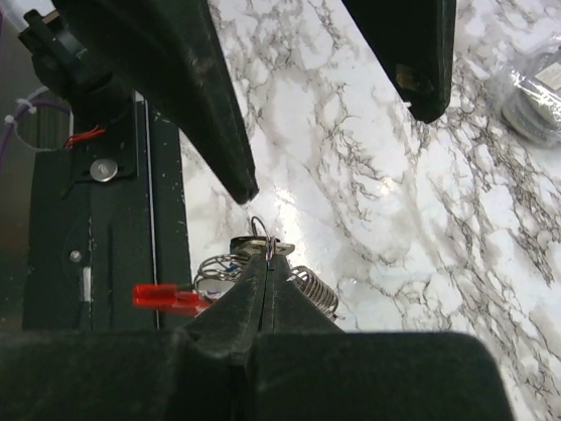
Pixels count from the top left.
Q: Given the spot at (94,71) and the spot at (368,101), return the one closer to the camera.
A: the spot at (94,71)
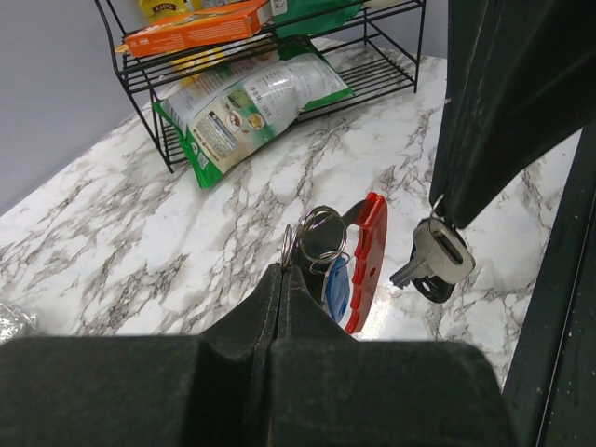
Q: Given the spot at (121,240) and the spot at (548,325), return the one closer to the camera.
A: the spot at (548,325)
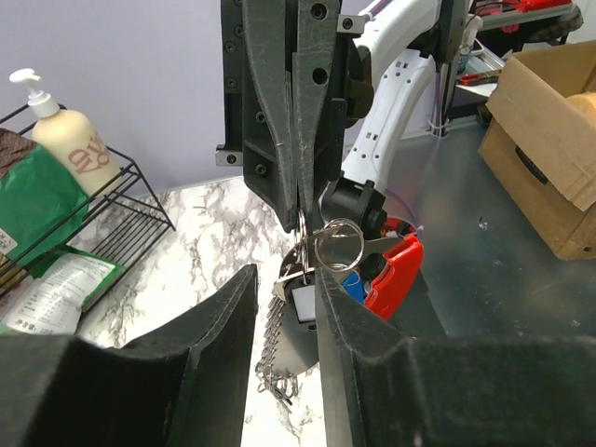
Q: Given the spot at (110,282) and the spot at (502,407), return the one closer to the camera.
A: the spot at (502,407)
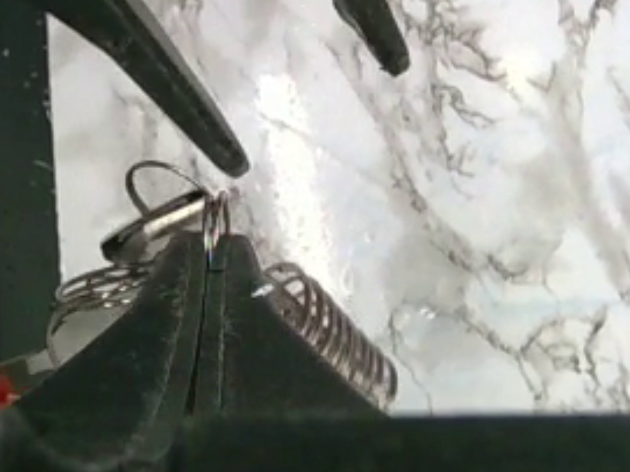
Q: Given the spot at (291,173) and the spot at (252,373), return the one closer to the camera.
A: the spot at (252,373)
